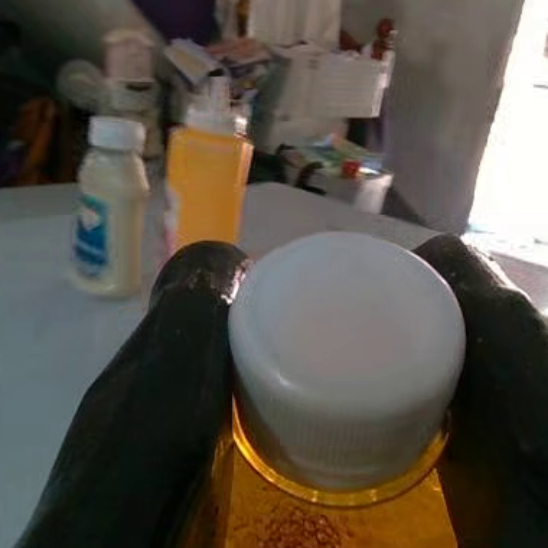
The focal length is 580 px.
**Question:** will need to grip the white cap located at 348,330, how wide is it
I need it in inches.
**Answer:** about 1.0 inches

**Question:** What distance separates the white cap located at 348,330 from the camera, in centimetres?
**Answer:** about 6.6 centimetres

